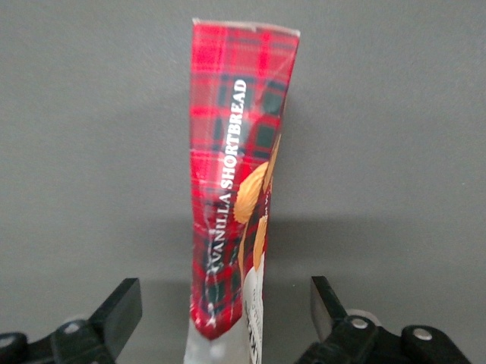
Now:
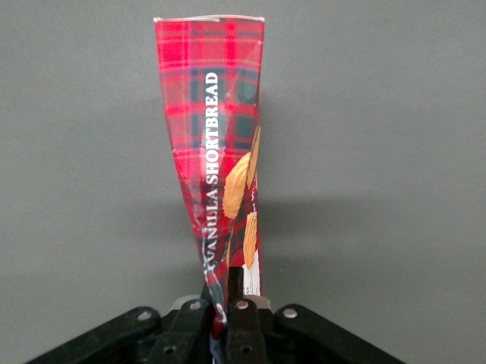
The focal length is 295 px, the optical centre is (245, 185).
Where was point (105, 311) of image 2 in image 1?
hidden
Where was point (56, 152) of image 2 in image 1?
[55, 143]
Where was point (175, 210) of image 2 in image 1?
[179, 211]
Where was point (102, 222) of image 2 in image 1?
[99, 221]
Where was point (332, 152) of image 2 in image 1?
[354, 153]
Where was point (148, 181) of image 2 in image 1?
[151, 178]
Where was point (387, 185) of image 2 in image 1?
[417, 193]
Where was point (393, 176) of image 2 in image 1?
[424, 183]
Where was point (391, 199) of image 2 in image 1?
[421, 210]
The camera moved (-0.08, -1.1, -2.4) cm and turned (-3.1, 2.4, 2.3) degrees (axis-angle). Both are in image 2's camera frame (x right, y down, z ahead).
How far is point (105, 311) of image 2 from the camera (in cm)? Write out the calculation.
Same point in image 1: hidden, so can't triangulate
Depth ≈ 26.2 cm
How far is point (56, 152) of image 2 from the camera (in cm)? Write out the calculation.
Same point in image 1: (55, 143)
Lens distortion: small
Without the rotation = (55, 143) rotated by (3.1, -2.4, -2.3) degrees = (33, 133)
Disparity in x = 33 − 56 = -23 px
Pixels from centre = 33 − 245 = -212 px
Depth = (focal length × move right − pixels from centre × move ahead) / disparity = (295 × (-0.08) − (-212) × (-2.4)) / (-23) = (-23.6 − 508.8) / (-23) = -532.4 / (-23) = 23.1 cm
